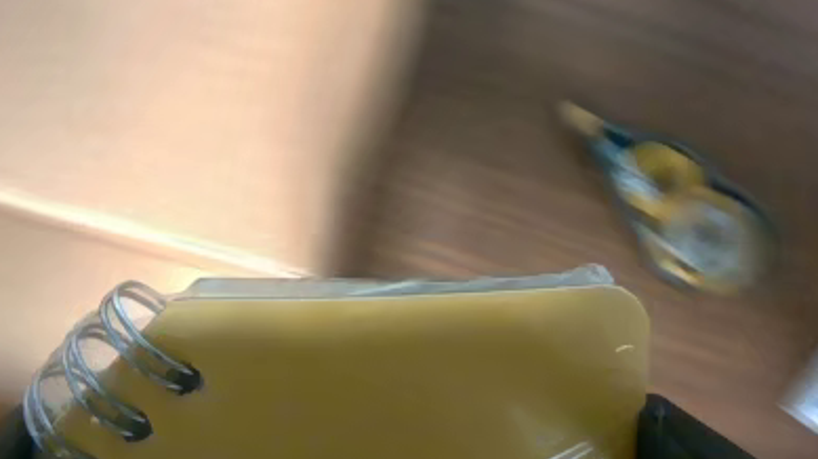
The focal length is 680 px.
What is the maximum extent of the correction tape dispenser (mm)? Approximately 99 mm.
Determine whether the correction tape dispenser is narrower than 50 mm. (yes/no) Yes.
Which is nearer in depth, the yellow spiral notebook or the correction tape dispenser? The yellow spiral notebook.
distance the correction tape dispenser at pixel (678, 217) and the lid at pixel (127, 20)
Report lengths in mm. Approximately 219 mm.
